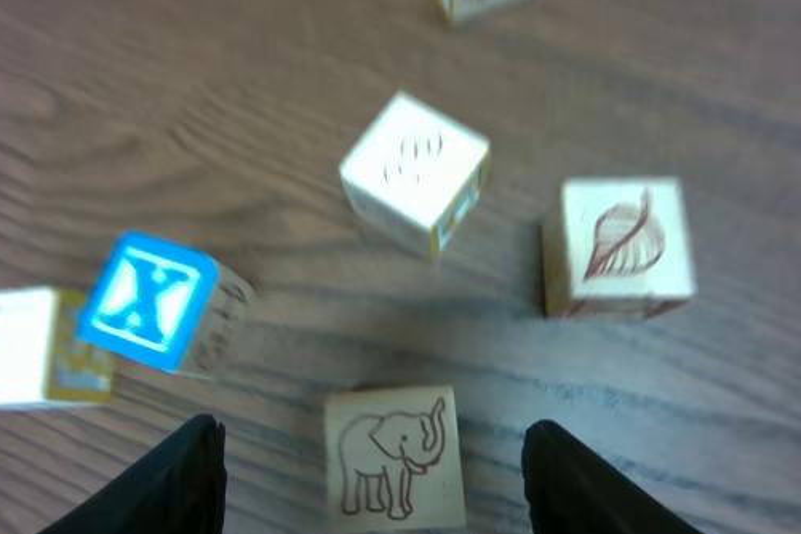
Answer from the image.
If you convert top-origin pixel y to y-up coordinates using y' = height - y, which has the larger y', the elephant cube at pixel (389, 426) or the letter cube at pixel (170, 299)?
the letter cube

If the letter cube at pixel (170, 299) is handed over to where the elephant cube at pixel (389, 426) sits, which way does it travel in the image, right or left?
right

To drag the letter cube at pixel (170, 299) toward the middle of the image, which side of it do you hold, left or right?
right

